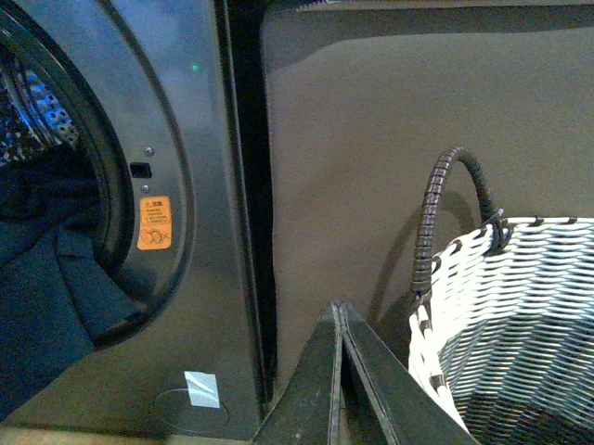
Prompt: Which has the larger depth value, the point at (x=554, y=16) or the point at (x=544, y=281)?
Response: The point at (x=544, y=281).

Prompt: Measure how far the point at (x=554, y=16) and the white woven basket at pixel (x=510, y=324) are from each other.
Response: 298 millimetres.

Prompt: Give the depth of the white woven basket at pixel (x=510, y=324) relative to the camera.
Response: 403 millimetres.

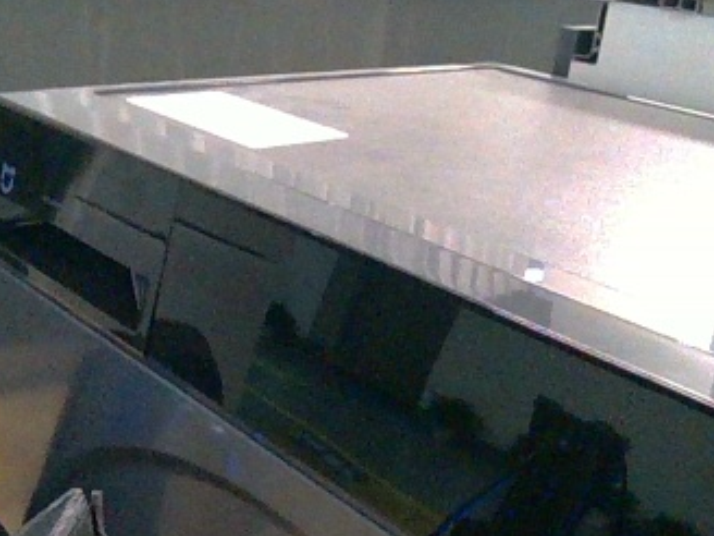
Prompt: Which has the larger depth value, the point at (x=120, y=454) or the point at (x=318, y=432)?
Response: The point at (x=120, y=454).

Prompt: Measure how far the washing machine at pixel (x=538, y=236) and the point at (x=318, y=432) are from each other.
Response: 126 millimetres.

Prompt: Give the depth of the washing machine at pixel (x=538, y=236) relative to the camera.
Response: 373 millimetres.

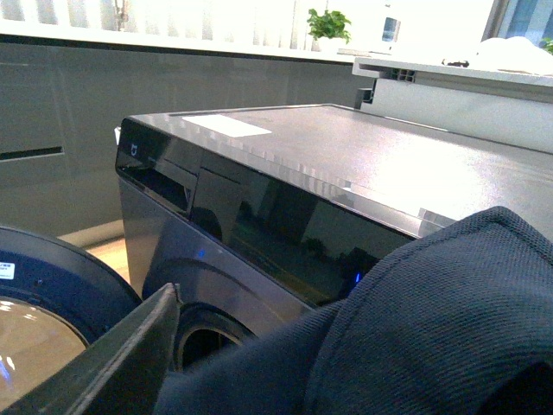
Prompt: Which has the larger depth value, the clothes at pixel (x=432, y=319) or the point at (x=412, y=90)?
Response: The point at (x=412, y=90).

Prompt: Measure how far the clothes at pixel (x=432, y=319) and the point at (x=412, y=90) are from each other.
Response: 781 millimetres.

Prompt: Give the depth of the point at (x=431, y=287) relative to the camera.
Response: 75 millimetres.

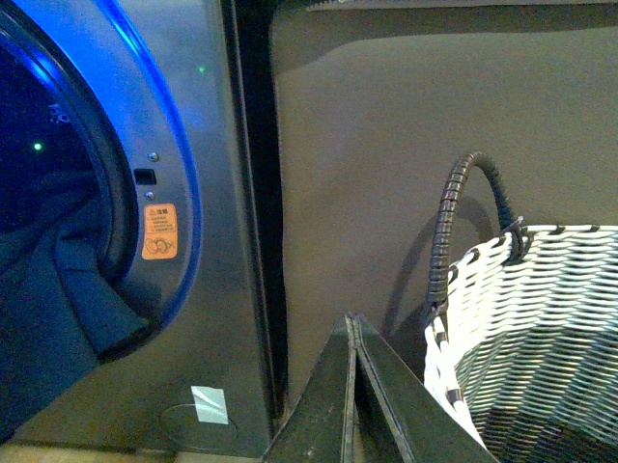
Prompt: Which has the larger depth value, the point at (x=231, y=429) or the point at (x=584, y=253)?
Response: The point at (x=231, y=429).

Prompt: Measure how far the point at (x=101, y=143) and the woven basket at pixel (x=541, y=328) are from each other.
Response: 461 millimetres.

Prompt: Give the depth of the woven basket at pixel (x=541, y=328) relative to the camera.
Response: 395 millimetres.

